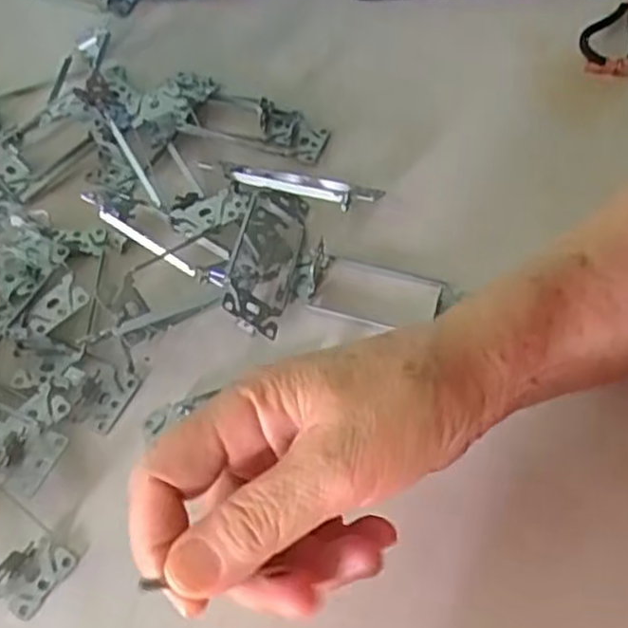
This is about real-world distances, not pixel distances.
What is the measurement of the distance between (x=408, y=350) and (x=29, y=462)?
19.8 centimetres

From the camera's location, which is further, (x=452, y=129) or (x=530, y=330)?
(x=452, y=129)

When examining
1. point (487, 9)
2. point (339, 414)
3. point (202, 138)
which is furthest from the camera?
point (487, 9)

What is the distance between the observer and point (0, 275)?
0.42m

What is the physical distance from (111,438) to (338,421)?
0.17m

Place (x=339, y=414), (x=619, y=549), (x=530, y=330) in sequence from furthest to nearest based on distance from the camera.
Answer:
1. (x=619, y=549)
2. (x=530, y=330)
3. (x=339, y=414)

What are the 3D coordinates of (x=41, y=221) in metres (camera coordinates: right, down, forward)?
(-0.151, -0.051, 0.425)

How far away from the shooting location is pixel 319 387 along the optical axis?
0.26 metres

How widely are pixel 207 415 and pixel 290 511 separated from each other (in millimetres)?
46

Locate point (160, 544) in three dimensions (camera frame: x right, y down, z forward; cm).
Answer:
(-5.1, 7.7, 25.2)

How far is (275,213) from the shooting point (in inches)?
16.81

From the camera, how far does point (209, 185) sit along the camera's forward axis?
43.9 centimetres

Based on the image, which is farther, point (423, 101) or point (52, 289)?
point (423, 101)

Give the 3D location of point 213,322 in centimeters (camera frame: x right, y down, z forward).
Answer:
(-5.3, 0.4, 40.2)

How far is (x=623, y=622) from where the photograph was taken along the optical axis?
31.6 centimetres

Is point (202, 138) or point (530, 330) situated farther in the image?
point (202, 138)

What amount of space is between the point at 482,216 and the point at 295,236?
112mm

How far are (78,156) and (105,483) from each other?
21.8 centimetres

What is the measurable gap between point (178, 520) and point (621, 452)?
20.6 centimetres

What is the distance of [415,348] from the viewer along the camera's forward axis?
10.54 inches

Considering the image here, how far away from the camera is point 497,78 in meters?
0.49

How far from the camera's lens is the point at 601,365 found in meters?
0.32

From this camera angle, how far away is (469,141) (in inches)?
18.90
